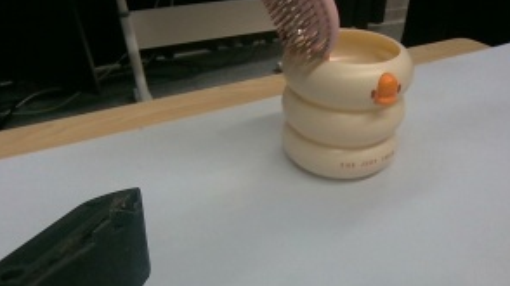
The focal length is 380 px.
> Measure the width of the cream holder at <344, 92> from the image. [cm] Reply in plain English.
The span of the cream holder at <344, 92> from edge to edge is 9.4 centimeters.
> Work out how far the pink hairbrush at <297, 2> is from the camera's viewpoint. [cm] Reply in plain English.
From where the picture was taken, the pink hairbrush at <297, 2> is about 23.1 centimeters away.
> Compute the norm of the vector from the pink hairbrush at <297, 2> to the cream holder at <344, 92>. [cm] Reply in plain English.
Measured point to point, the pink hairbrush at <297, 2> and the cream holder at <344, 92> are 6.6 centimeters apart.
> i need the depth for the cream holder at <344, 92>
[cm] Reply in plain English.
Relative to the camera, the cream holder at <344, 92> sits at a depth of 26.4 centimeters.
